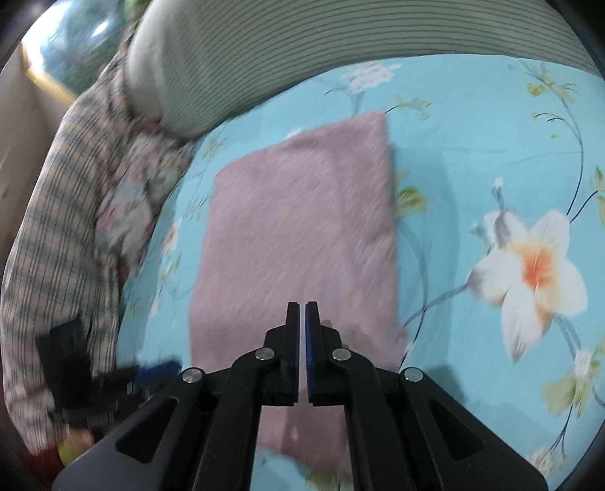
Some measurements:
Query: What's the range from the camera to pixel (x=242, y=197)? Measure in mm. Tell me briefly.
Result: Approximately 246 millimeters.
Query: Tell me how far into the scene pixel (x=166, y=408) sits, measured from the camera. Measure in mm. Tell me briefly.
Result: 50 millimeters from the camera.
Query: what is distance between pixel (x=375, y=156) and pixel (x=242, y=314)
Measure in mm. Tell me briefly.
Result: About 163 millimeters apart.
